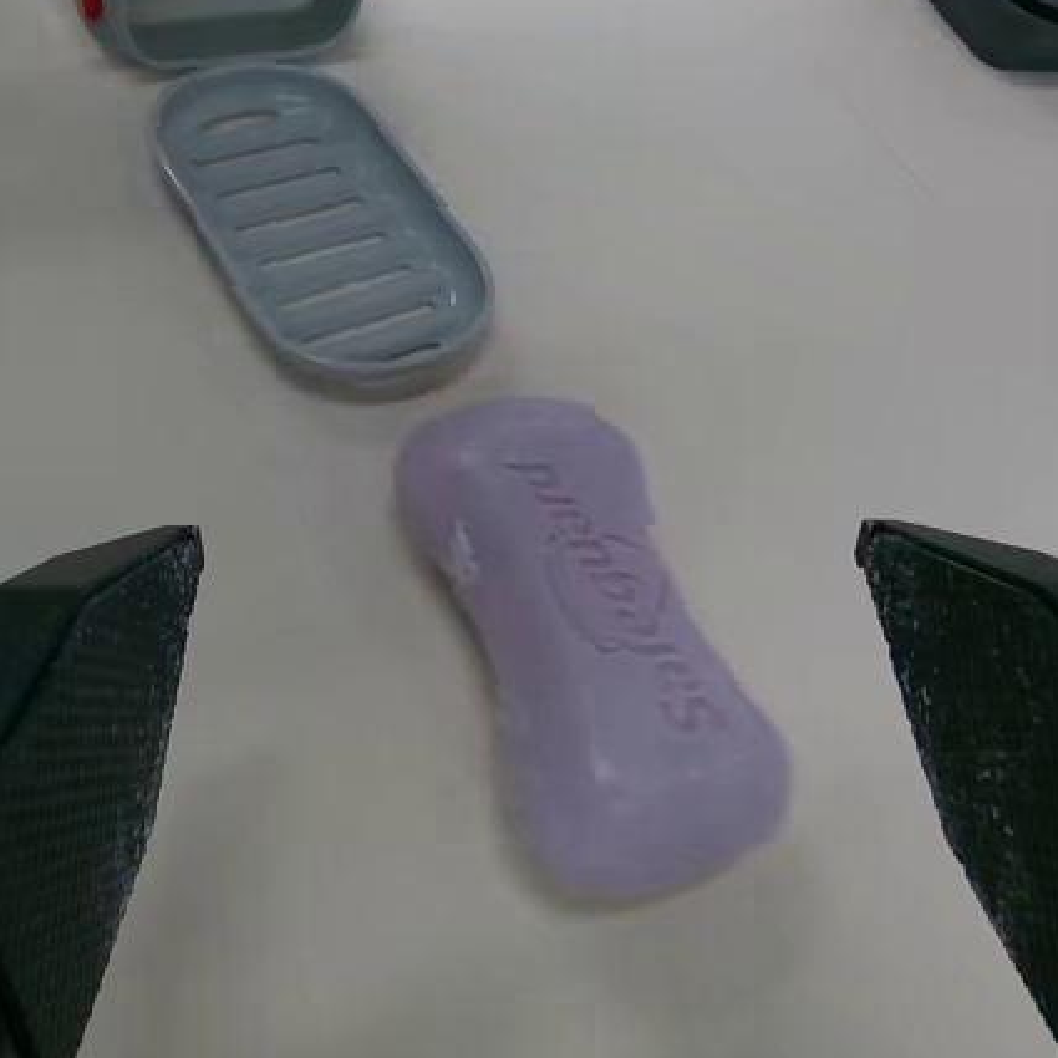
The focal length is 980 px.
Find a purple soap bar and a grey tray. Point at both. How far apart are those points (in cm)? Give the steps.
Purple soap bar: at (648, 772), depth ≈ 14.5 cm
Grey tray: at (344, 260), depth ≈ 22.7 cm
Difference in the image plane ≈ 11.0 cm
Depth difference = 22.7 − 14.5 = 8.2 cm
Distance = √(difference in the image plane² + depth difference²) = √(11.0² + 8.2²) = 13.7 cm
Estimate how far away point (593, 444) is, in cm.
17.9
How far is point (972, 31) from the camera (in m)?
0.36
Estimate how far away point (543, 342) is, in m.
0.23
